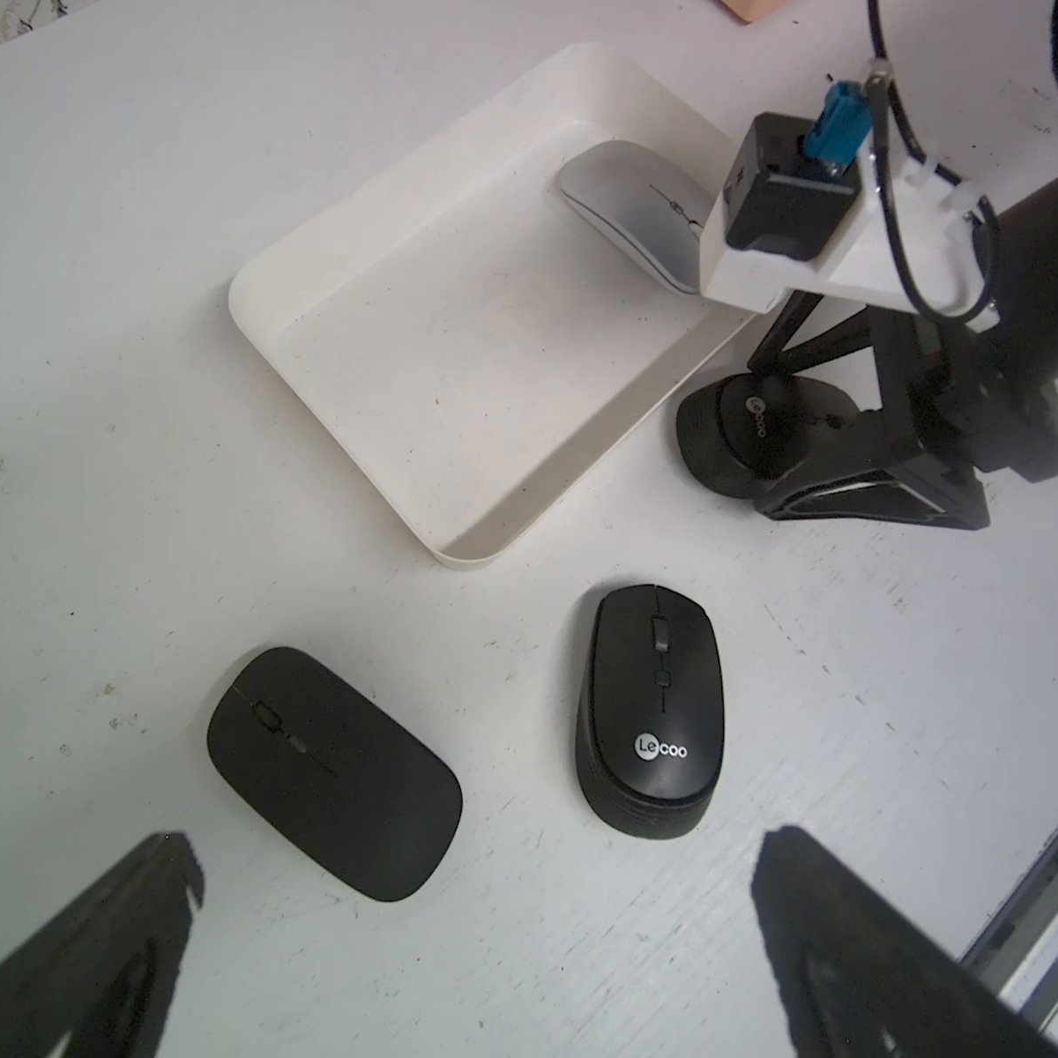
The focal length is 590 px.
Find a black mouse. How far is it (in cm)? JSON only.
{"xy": [651, 707], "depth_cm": 24.2}
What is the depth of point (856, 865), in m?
0.254
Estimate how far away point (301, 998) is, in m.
0.233
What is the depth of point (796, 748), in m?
0.268
